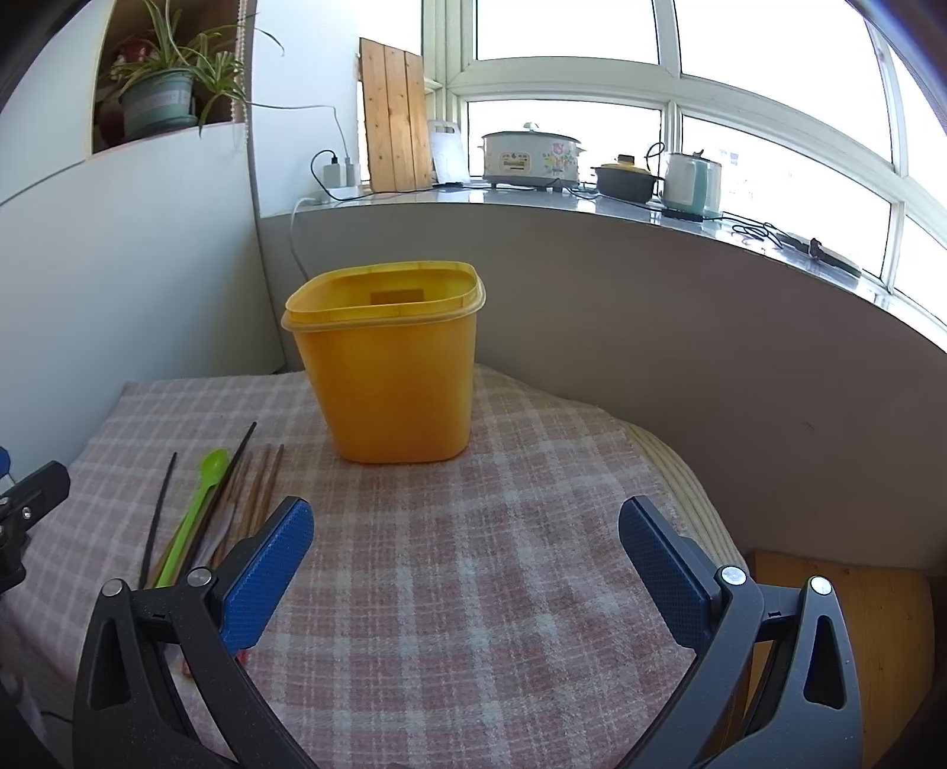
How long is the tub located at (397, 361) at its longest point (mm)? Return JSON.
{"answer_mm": 172}

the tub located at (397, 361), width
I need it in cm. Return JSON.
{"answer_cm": 11.9}

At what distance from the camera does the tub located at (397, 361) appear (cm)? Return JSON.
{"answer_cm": 23.2}

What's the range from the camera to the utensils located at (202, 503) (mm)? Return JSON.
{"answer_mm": 241}

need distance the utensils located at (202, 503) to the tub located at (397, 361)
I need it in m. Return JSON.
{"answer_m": 0.214}

